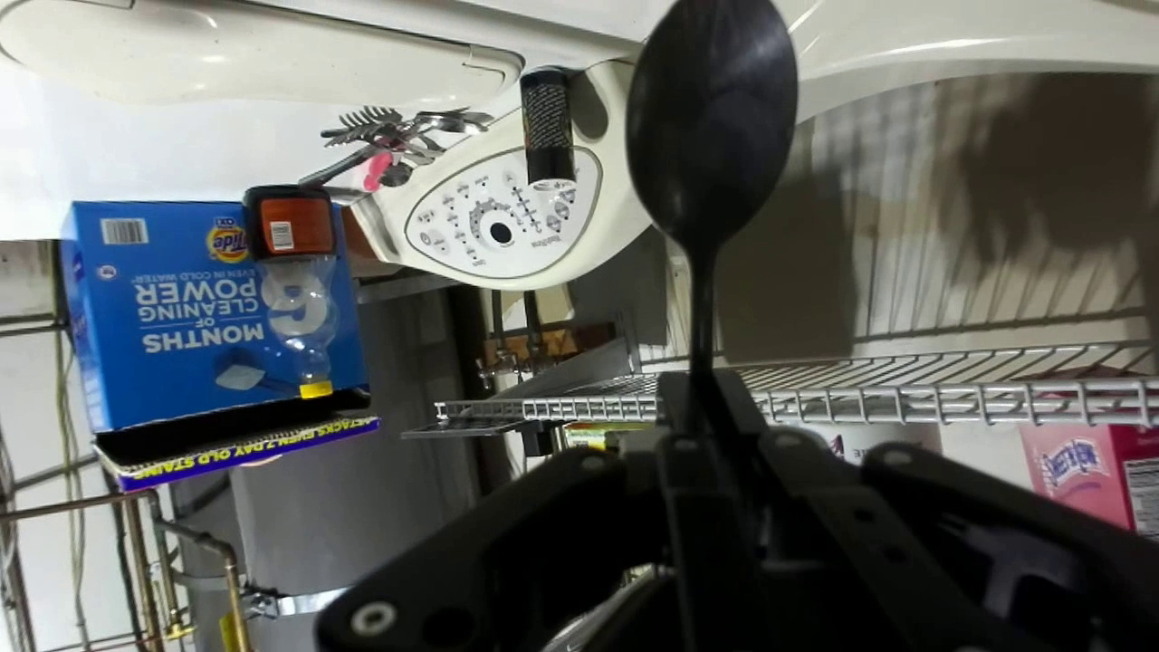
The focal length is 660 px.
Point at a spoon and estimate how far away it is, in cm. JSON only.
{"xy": [713, 82], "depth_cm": 14.8}
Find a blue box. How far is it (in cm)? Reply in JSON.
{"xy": [183, 354], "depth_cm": 74.5}
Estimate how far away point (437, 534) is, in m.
0.100
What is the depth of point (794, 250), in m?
0.843
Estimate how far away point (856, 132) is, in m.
0.763
